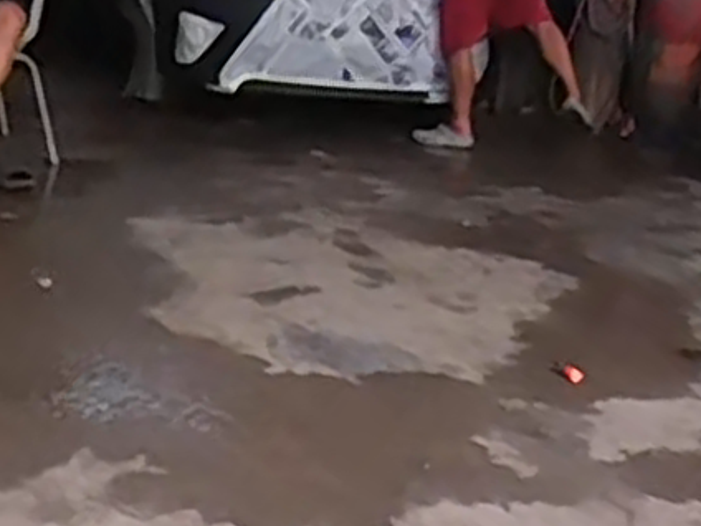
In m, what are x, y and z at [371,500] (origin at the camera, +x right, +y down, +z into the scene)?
(0.032, 0.361, 1.699)

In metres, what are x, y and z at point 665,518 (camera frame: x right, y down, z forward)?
(0.487, 0.395, 1.713)

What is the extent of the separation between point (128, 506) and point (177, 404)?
16.08 inches

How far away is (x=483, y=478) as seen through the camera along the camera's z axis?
181.2 cm

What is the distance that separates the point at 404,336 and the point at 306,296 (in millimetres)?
349

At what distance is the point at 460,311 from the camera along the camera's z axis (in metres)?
2.682

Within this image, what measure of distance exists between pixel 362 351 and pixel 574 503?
696 millimetres

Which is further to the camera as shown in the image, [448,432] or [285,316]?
[285,316]

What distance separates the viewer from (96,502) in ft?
5.311

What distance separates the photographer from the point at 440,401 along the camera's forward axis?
6.944ft

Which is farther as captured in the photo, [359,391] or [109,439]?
[359,391]

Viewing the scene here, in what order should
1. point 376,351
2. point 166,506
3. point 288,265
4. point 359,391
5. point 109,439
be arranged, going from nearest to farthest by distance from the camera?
point 166,506 → point 109,439 → point 359,391 → point 376,351 → point 288,265

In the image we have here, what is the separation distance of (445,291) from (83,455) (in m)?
1.294

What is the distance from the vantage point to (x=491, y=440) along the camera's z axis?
1970 millimetres

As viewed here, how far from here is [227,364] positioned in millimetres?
2211

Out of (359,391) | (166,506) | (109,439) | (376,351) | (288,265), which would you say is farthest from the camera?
(288,265)

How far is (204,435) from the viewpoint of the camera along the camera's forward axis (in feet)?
6.113

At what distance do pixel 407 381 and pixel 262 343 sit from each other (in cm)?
34.5

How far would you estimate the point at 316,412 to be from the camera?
2.002 m

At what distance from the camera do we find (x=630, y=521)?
1.709 m

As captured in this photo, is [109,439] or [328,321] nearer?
[109,439]

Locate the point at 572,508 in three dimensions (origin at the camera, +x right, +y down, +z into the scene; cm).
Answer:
(35.0, 38.7, 175.1)

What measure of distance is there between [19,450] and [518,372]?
1001 mm
